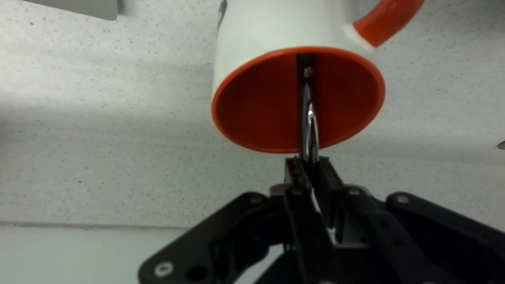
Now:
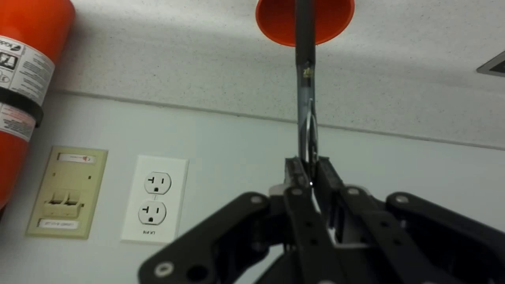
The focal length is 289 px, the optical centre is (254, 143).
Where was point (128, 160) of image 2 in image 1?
out of view
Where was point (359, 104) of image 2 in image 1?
hidden
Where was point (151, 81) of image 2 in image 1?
[74, 190]
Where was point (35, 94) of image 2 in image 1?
out of view
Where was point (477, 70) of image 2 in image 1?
[498, 146]
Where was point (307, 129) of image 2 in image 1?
moved
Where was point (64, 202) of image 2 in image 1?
out of view
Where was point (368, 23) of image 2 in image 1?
hidden
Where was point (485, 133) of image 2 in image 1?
out of view
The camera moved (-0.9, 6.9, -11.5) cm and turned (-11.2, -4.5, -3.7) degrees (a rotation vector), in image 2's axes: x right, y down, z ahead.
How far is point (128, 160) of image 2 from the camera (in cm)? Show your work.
In image 1: out of view, so can't triangulate
Estimated depth ~ 39.0 cm
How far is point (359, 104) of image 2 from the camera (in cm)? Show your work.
In image 1: hidden, so can't triangulate
Estimated depth ~ 46.2 cm
